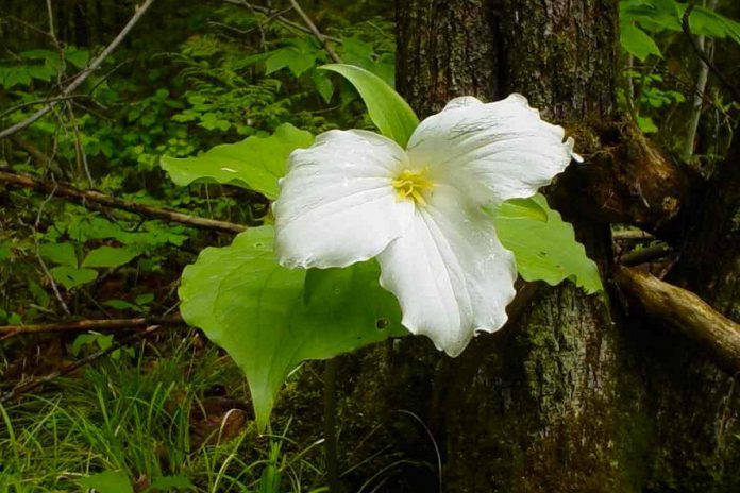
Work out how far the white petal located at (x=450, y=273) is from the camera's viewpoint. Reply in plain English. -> From the viewpoint of this photo, the white petal located at (x=450, y=273) is 35.9 cm away.
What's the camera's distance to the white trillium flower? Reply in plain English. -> The camera sees the white trillium flower at a depth of 37.2 cm.
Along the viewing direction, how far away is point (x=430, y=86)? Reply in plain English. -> The camera sees point (x=430, y=86) at a depth of 51.9 cm.
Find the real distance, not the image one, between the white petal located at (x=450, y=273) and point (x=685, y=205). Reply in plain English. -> The estimated distance from point (x=685, y=205) to the white petal located at (x=450, y=273) is 20.3 cm.
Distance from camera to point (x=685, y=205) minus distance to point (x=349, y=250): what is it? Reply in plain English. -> Taking point (x=349, y=250) as the reference, point (x=685, y=205) is farther away by 17.0 cm.
